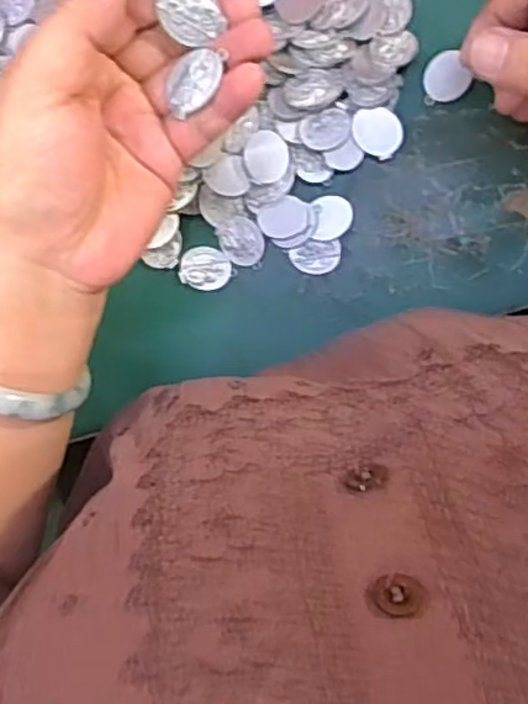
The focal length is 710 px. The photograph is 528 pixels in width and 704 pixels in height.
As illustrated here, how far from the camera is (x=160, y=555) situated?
20.4 cm

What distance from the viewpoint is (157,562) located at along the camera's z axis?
0.665 feet

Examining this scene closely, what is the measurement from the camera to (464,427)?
223 mm

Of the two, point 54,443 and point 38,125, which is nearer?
point 38,125

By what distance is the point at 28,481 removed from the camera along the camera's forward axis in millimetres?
285

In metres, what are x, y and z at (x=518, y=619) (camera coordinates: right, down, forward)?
(0.065, 0.069, 0.182)

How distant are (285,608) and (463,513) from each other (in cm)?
5.7

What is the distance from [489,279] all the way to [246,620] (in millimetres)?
225

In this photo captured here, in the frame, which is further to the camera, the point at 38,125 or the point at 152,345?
the point at 152,345

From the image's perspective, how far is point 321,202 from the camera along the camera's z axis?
35.0 cm

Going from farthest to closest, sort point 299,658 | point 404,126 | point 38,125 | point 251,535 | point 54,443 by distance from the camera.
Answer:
point 404,126 > point 54,443 > point 38,125 > point 251,535 > point 299,658

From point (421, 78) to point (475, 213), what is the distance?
7.1cm

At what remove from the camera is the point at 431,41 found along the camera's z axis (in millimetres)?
342

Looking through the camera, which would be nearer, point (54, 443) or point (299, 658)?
point (299, 658)

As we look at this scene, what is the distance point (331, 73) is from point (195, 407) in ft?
0.587

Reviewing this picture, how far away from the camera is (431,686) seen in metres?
0.174

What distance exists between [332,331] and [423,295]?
48mm

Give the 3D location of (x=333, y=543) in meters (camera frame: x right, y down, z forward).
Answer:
(0.019, 0.053, 0.197)

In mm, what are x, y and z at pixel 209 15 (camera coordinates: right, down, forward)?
(-20, -121, 255)

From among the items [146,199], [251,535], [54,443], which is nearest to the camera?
[251,535]

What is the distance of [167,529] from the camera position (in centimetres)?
21.1

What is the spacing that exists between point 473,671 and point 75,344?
17.7 centimetres

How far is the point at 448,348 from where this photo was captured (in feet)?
0.925
